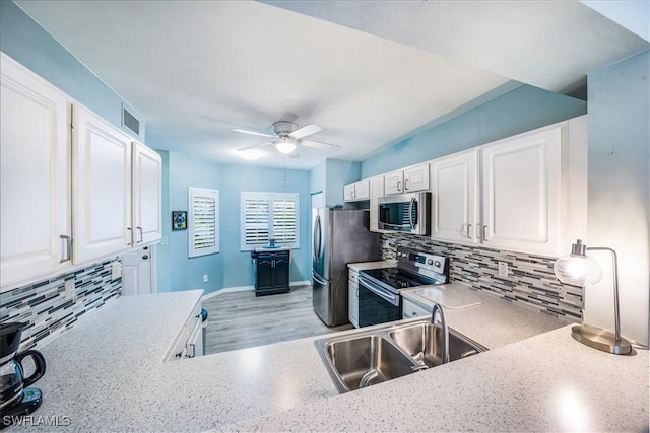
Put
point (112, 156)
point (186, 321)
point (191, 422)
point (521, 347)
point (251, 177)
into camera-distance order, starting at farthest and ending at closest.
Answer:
point (251, 177), point (186, 321), point (112, 156), point (521, 347), point (191, 422)

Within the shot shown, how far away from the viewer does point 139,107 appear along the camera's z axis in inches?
83.1

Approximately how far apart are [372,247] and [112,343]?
2.92 metres

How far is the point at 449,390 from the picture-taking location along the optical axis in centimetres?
75

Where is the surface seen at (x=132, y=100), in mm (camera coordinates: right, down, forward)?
(-1650, -992, 1971)

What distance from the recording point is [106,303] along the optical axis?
171cm

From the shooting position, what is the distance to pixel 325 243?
3.31 meters

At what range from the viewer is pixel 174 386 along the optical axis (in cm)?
88

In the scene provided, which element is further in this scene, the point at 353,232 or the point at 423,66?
the point at 353,232

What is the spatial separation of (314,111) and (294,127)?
0.31 meters

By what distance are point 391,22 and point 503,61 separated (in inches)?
24.8

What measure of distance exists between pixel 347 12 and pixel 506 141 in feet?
4.47

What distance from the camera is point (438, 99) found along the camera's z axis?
2.00 metres

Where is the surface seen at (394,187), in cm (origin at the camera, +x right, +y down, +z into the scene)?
(82, -35, 272)

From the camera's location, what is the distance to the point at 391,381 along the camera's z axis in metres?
0.79

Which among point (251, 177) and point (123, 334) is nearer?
point (123, 334)

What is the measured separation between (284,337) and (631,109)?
3397mm

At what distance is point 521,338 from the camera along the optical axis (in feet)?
4.29

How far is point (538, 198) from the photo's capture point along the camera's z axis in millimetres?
1370

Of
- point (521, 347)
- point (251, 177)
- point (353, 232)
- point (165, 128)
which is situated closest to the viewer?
point (521, 347)

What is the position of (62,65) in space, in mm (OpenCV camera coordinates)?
(-1527, -880, 1337)

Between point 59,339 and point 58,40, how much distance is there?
1656 millimetres
